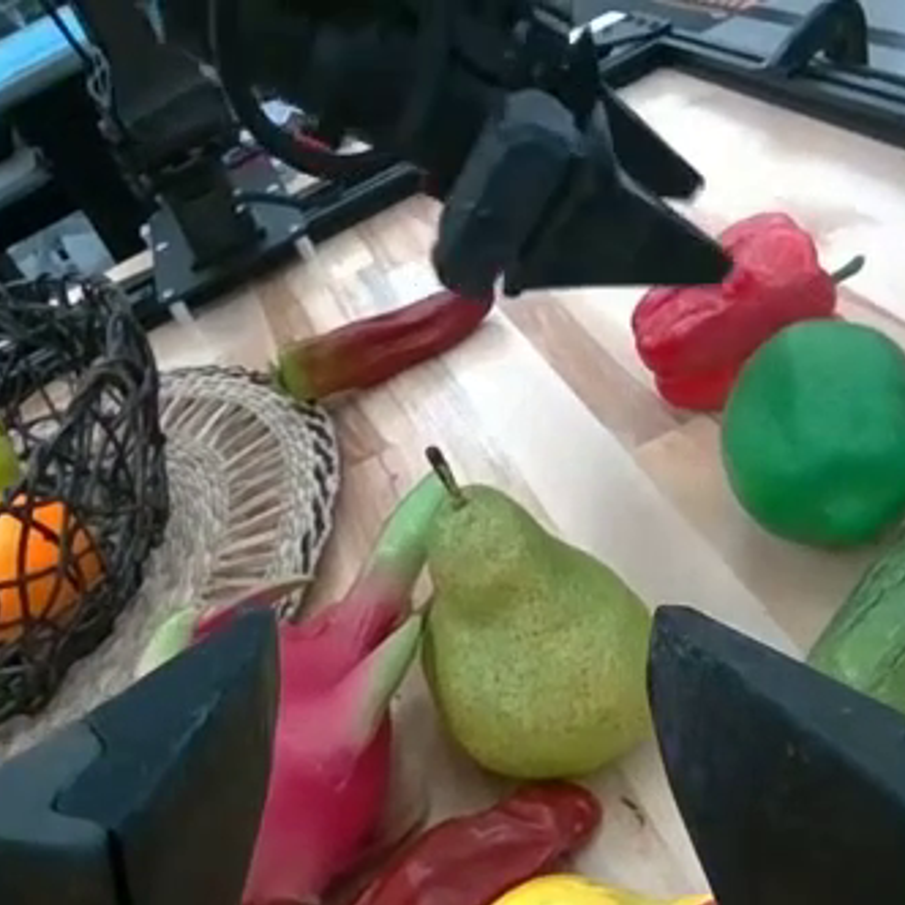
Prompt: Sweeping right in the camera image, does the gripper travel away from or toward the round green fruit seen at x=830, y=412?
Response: toward

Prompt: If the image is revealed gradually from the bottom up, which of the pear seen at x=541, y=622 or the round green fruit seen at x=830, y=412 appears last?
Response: the round green fruit

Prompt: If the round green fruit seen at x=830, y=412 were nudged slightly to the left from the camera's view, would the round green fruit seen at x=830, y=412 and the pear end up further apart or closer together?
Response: closer together

